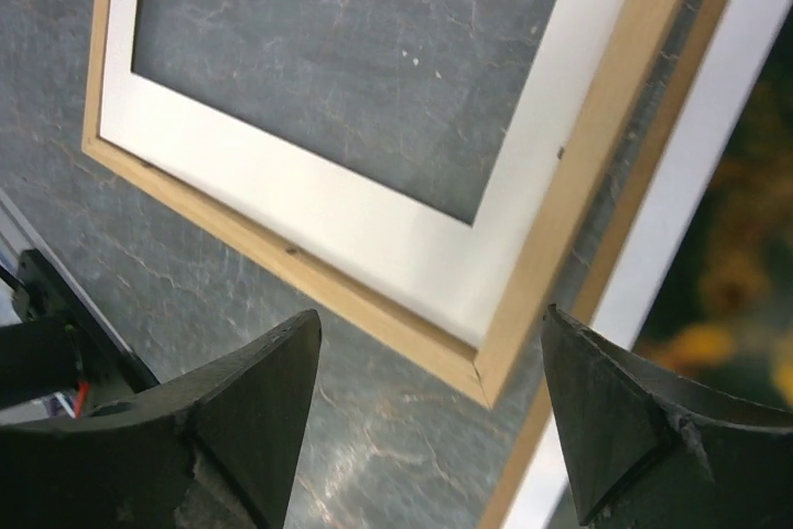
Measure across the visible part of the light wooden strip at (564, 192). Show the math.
True size ≈ 1.7 cm
Opposite edges: (550, 186), (589, 204)
Size in pixels = √((589 - 550)² + (204 - 186)²) = 43 px
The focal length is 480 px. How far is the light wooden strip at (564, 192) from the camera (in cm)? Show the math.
Distance from the camera = focal length × true size / size in pixels = 480 × 1.7 / 43 = 19.0 cm
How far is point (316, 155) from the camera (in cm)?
25.1
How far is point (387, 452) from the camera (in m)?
0.257
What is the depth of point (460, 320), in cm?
22.1
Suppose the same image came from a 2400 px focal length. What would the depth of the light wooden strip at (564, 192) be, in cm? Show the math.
Distance from the camera = focal length × true size / size in pixels = 2400 × 1.7 / 43 = 94.9 cm
